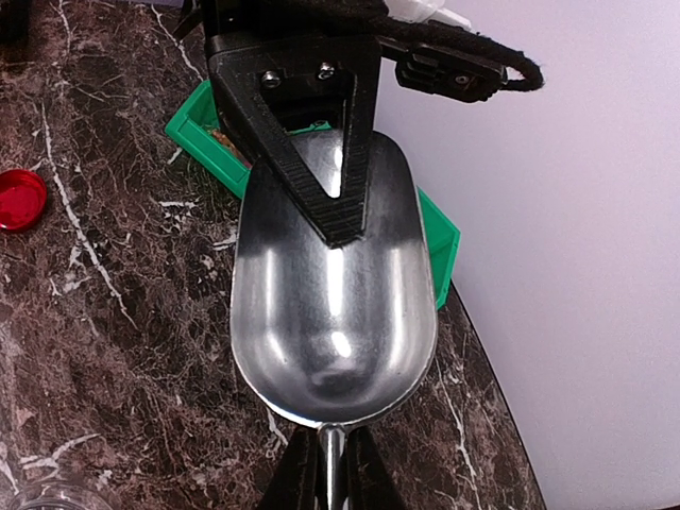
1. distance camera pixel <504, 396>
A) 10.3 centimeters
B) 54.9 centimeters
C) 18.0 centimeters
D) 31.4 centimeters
B
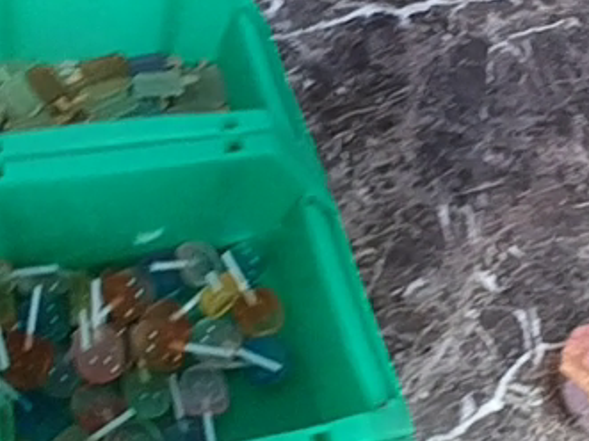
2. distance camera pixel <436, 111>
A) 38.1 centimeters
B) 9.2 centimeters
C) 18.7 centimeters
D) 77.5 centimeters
A
